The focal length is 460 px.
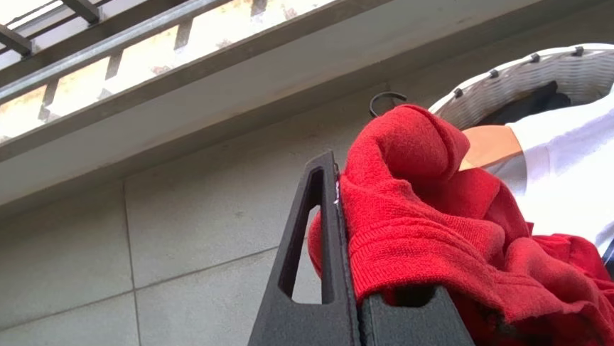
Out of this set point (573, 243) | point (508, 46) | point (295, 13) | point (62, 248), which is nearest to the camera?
point (573, 243)

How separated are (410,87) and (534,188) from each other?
45.4cm

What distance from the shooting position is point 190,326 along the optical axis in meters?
0.85

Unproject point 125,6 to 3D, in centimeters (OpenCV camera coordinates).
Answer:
(-26.3, -24.0, 66.7)

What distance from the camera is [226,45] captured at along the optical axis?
0.66 metres

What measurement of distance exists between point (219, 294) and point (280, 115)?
35.8 cm

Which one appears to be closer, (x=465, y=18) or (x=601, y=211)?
(x=601, y=211)

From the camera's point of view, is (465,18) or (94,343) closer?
(465,18)

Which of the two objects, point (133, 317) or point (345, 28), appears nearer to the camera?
point (345, 28)

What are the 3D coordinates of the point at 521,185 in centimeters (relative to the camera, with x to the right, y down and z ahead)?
(20.8, 1.2, 44.9)

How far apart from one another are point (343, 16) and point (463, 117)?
0.25 metres

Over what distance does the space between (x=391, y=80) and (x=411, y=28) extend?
0.14 meters

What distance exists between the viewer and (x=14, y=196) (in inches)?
37.70

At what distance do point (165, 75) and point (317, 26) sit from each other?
0.770ft

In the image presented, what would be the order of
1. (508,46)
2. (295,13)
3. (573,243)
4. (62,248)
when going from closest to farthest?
(573,243) → (295,13) → (508,46) → (62,248)

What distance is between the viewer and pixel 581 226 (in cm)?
39.8

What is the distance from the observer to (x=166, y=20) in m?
0.70

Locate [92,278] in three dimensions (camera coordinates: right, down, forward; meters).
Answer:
(-0.451, 0.223, 0.953)

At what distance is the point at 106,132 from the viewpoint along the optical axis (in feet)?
2.64

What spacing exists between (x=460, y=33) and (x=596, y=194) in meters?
0.46

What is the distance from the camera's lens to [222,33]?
668 mm

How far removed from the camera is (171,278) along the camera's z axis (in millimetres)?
895

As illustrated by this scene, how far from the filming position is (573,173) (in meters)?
0.42
